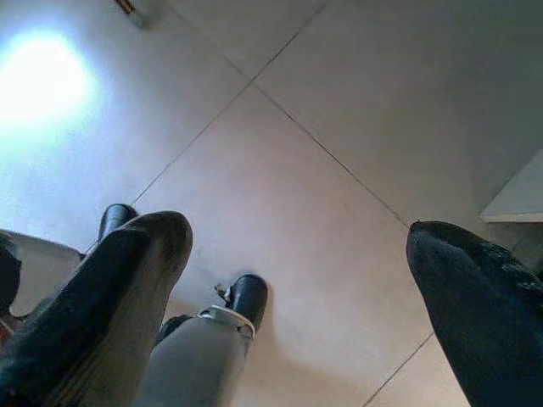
Query: How far away does the surface at (287, 170) sit from the point where this was shot (inches)?
Result: 25.2 inches.
Query: Could you estimate how far the surface at (320, 18) is from the camera (inches)?
Result: 25.1 inches.
Query: Estimate, in the real 3D scene, the distance from the surface at (207, 55) to the surface at (320, 18). Measure in inches.
Result: 8.8 inches.
Query: Give the depth of the surface at (292, 194) relative to the camera. Measure in inches.
Result: 25.2 inches.
Query: Estimate the camera's range to the surface at (114, 19). Measure in inches.
Result: 26.1 inches.
